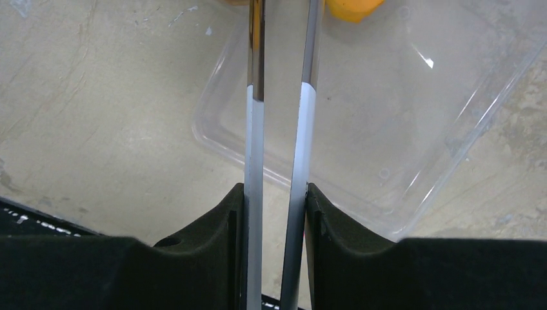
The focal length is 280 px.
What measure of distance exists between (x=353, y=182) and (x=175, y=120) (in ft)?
0.61

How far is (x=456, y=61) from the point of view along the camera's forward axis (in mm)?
261

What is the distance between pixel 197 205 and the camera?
0.29 m

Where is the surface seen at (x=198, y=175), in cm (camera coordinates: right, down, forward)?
(-8.0, 1.7, 27.8)

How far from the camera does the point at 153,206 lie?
0.28 m

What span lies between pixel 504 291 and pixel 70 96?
313 mm

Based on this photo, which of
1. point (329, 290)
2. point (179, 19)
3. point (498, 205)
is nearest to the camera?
point (329, 290)

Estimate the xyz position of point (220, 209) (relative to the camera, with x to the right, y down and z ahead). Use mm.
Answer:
(-22, 19, 104)

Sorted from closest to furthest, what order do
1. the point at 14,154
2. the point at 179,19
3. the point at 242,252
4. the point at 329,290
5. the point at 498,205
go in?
the point at 329,290 < the point at 242,252 < the point at 179,19 < the point at 14,154 < the point at 498,205

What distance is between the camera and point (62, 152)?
0.26m

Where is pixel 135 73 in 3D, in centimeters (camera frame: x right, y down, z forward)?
(-12.7, -7.6, 24.6)

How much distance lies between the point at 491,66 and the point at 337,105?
0.15 meters

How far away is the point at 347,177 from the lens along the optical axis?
0.946 ft

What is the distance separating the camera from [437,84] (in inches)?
10.51

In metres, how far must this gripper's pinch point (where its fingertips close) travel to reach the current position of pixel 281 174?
0.13

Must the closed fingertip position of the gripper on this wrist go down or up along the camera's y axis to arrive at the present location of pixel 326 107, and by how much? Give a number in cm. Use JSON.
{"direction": "up", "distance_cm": 6.5}

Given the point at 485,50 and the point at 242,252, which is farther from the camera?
the point at 485,50

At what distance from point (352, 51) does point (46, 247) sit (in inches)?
10.35

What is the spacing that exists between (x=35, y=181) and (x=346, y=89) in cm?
31.4

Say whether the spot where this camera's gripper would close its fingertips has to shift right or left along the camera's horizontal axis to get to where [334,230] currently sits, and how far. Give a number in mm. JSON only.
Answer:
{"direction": "right", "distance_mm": 18}

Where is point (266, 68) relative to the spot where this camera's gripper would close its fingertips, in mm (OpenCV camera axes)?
(-10, -97, 103)

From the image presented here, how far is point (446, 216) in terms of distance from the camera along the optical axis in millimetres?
310

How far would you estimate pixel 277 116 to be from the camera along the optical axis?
26.6cm

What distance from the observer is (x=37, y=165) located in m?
0.26

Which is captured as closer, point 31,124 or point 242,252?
point 242,252

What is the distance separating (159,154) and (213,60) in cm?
10.3

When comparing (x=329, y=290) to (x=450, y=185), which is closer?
(x=329, y=290)
